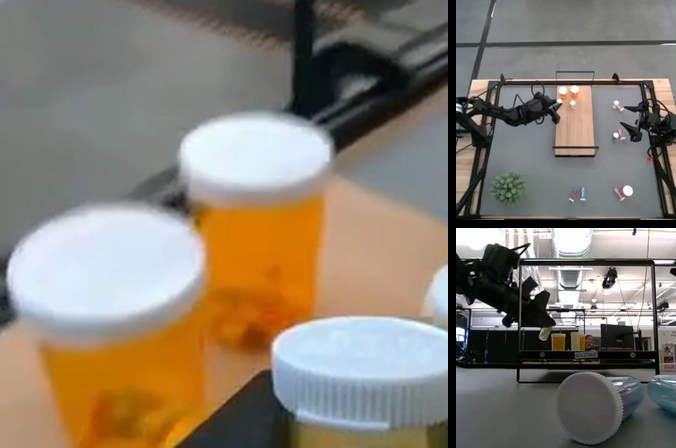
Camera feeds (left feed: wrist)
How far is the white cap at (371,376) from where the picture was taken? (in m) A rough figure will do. Looks like 0.08 meters.
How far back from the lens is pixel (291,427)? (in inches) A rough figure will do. It's roughly 3 inches from the lens.
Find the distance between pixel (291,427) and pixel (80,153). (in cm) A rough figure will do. Somewhere around 228 centimeters.
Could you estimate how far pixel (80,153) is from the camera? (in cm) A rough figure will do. Somewhere near 231 centimeters.
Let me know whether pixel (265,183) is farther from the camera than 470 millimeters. no
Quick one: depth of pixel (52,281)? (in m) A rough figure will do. Maybe 0.17 meters.
